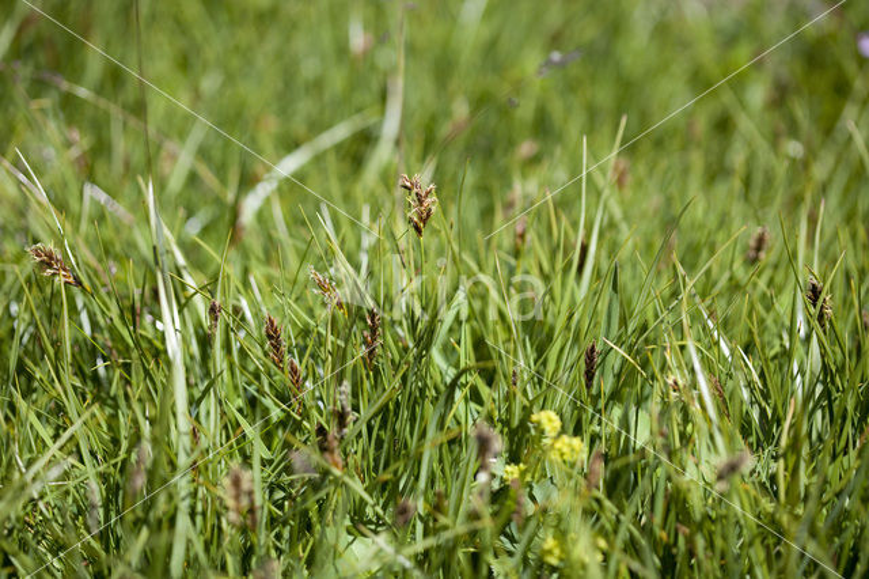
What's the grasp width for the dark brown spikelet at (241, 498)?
0.3 in
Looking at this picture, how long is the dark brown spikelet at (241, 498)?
0.7 in
